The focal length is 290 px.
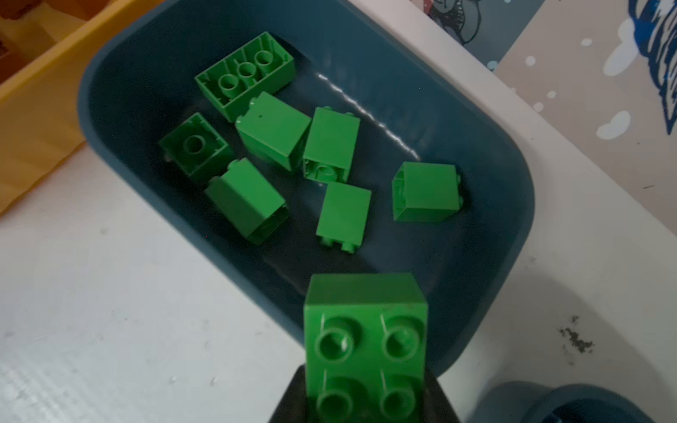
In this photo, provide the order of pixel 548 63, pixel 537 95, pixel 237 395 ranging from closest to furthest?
pixel 237 395
pixel 548 63
pixel 537 95

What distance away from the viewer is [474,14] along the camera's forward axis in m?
0.26

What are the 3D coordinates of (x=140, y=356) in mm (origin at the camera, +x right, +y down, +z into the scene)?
(-121, 84, 191)

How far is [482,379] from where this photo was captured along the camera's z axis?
0.643 feet

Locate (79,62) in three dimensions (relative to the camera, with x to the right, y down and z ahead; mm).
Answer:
(-145, -79, 178)

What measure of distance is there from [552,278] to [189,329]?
10.57 inches

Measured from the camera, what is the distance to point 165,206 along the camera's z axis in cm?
14.9

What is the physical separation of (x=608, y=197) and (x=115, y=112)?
0.38 m

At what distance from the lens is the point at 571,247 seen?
226 mm

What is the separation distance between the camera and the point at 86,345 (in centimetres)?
19.1

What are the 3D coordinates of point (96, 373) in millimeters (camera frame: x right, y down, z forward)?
(-144, 91, 188)

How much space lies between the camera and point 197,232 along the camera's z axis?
0.15 meters

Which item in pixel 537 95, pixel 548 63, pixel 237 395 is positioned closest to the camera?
pixel 237 395

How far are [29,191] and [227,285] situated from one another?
0.470ft

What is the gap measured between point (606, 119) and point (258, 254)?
1.021 feet

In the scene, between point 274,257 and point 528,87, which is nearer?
point 274,257

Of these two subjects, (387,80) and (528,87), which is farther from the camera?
(528,87)

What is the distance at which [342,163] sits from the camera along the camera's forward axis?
0.20 m

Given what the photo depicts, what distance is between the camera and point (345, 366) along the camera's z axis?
0.07 m

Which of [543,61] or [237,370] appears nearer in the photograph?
[237,370]

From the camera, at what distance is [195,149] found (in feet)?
0.69

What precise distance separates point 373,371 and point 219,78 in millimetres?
213

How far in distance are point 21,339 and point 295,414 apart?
0.21m
